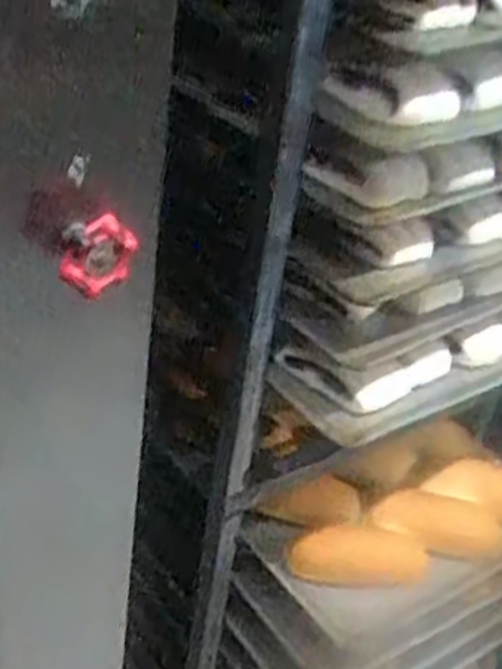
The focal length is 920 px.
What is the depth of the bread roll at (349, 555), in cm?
90.8
